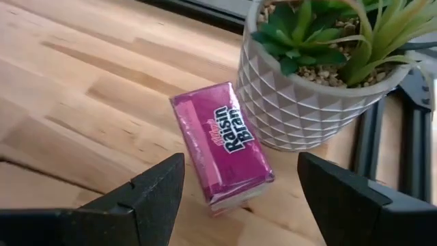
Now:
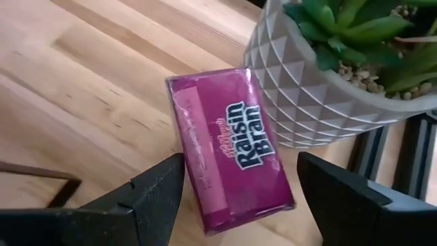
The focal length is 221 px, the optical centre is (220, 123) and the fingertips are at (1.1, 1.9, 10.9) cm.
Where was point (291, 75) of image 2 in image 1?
[268, 84]
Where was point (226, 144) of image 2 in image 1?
[216, 136]
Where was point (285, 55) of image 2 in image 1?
[259, 69]
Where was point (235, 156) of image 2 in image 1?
[223, 144]
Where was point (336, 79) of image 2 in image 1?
[299, 80]
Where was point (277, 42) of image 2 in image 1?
[253, 61]
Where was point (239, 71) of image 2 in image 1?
[223, 85]
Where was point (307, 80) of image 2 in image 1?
[279, 85]
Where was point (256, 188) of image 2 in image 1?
[241, 166]
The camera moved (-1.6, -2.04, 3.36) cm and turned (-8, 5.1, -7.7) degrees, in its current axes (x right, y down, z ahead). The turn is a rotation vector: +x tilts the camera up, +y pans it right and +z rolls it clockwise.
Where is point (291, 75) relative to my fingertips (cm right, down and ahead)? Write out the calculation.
Match in image 1: (268, 84)
Lens distortion: small
Corrected for the turn = (268, 84) rotated by (8, -5.1, 7.7) degrees = (256, 58)
Parallax in x = 256 - 291 = -35 px
Pixels from centre = 256 - 220 = 36 px
Depth = (focal length * move right - pixels from centre * move ahead) / parallax = (221 * (-1.6) - 36 * 3.36) / (-35) = (-353.6 - 120.96) / (-35) = -474.56 / (-35) = 13.6 cm
Right of the camera = (x - centre x) * depth / focal length = (291 - 220) * 13.6 / 221 = 4.4 cm
Down from the camera = (y - centre y) * depth / focal length = (75 - 123) * 13.6 / 221 = -3.0 cm
Offset = (right, down, depth) - fingertips = (4.4, -3.0, 13.6) - (1.1, 1.9, 10.9) = (3.3, -4.9, 2.7) cm
Between the fingers? no
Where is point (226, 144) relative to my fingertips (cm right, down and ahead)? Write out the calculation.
Match in image 1: (216, 136)
Lens distortion: small
Corrected for the turn = (216, 136) rotated by (8, -5.1, 7.7) degrees = (197, 103)
Parallax in y = 103 - 144 = -41 px
Pixels from centre = 103 - 123 = -20 px
Depth = (focal length * move down - pixels from centre * move ahead) / parallax = (221 * (-2.04) - (-20) * 3.36) / (-41) = (-450.84 - (-67.2)) / (-41) = -383.64 / (-41) = 9.4 cm
Right of the camera = (x - centre x) * depth / focal length = (226 - 220) * 9.4 / 221 = 0.3 cm
Down from the camera = (y - centre y) * depth / focal length = (144 - 123) * 9.4 / 221 = 0.9 cm
Offset = (right, down, depth) - fingertips = (0.3, 0.9, 9.4) - (1.1, 1.9, 10.9) = (-0.8, -1.0, -1.5) cm
Between the fingers? maybe
